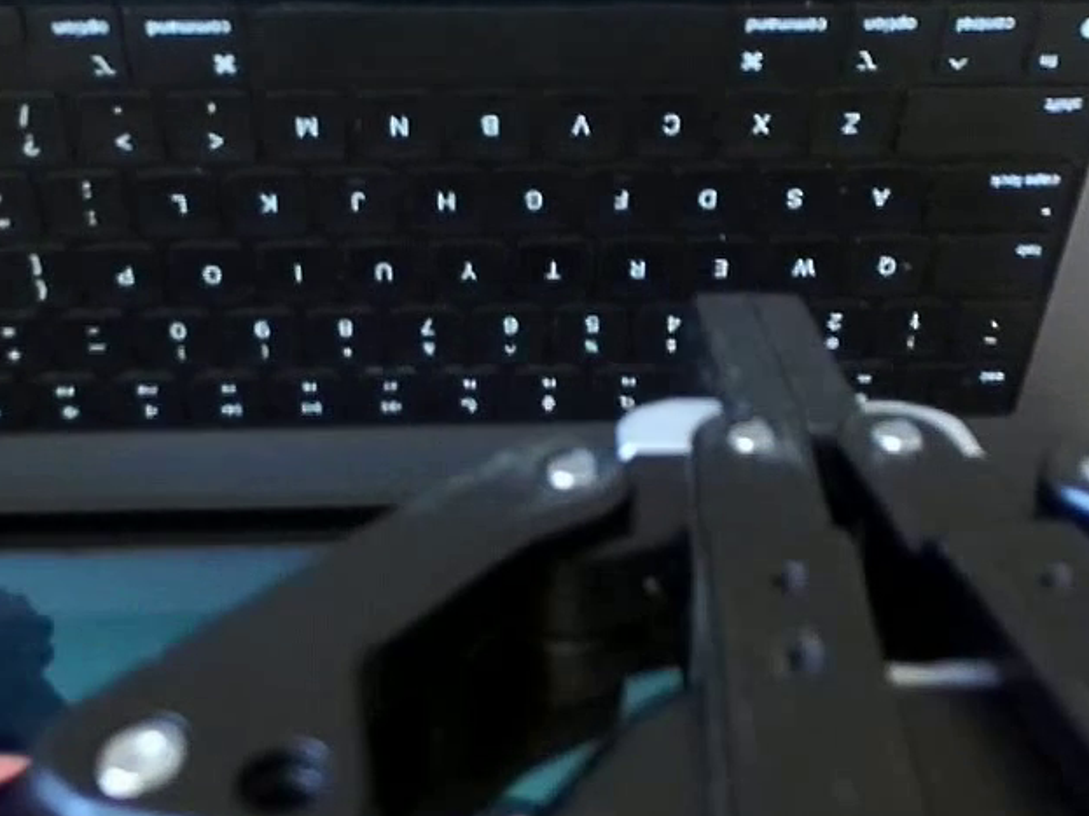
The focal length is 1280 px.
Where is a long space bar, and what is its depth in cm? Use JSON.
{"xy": [327, 42], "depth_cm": 25.5}
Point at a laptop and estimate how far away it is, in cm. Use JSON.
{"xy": [233, 7], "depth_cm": 25.0}
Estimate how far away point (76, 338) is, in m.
0.29
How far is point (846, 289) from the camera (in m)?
0.29
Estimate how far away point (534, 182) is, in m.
0.28
